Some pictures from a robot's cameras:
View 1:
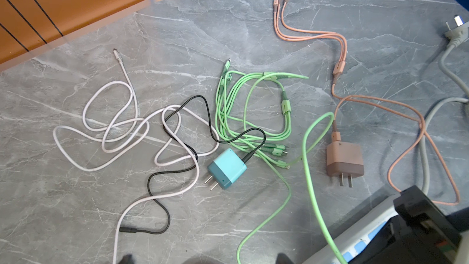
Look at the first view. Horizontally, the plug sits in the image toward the right.
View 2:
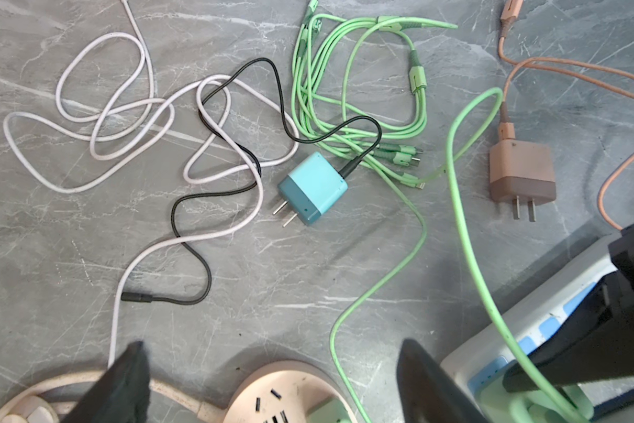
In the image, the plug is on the right.
